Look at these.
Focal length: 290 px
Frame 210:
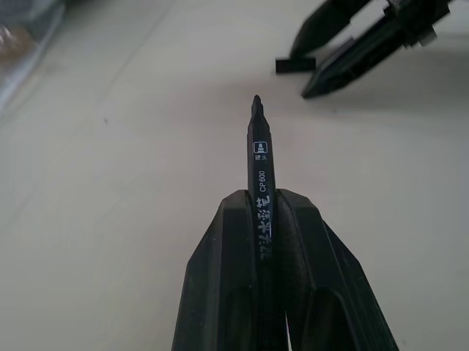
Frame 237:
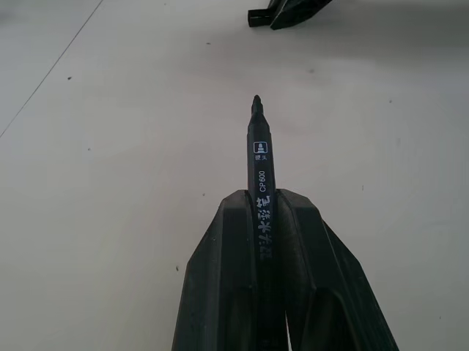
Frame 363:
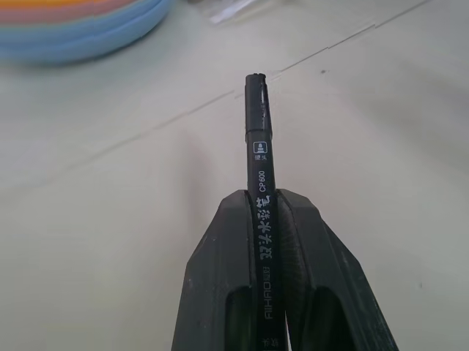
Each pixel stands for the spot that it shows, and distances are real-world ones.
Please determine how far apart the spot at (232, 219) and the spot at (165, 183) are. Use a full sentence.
The vector from the spot at (232, 219) to the spot at (165, 183) has a length of 3.6 in.

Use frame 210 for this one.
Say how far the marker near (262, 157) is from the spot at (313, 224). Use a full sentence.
Between the marker near (262, 157) and the spot at (313, 224), the distance is 1.3 in.

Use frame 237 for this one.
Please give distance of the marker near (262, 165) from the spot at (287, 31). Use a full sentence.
The spot at (287, 31) lies at a distance from the marker near (262, 165) of about 6.5 in.

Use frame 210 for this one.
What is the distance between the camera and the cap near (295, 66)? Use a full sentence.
From the look of it, the cap near (295, 66) is 9.0 in from the camera.

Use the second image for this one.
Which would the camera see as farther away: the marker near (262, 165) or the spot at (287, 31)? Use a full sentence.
Comparing how far the marker near (262, 165) and the spot at (287, 31) are from the camera, the farther is the spot at (287, 31).

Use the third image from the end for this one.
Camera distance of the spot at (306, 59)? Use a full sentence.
In camera coordinates, the spot at (306, 59) has a depth of 9.0 in.

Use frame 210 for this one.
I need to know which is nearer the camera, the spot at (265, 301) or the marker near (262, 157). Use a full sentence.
Of the marker near (262, 157) and the spot at (265, 301), the one nearer the lens is the spot at (265, 301).

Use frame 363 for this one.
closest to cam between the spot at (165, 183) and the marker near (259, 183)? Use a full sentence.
Between the spot at (165, 183) and the marker near (259, 183), the lens is nearest to the marker near (259, 183).

